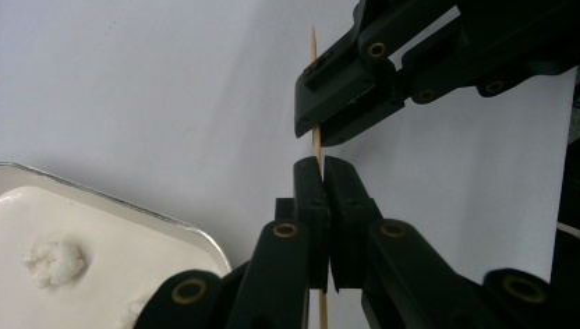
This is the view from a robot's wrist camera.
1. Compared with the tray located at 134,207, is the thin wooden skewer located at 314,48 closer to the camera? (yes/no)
No.
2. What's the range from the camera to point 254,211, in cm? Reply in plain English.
Relative to the camera, point 254,211 sits at a depth of 15.3 cm.
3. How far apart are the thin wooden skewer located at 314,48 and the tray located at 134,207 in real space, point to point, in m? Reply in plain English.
The distance of the thin wooden skewer located at 314,48 from the tray located at 134,207 is about 0.122 m.
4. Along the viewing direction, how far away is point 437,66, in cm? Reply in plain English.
From the viewpoint of this photo, point 437,66 is 10.7 cm away.
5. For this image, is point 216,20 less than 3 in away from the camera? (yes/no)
No.
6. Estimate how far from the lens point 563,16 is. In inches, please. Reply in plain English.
Relative to the camera, point 563,16 sits at a depth of 3.3 in.
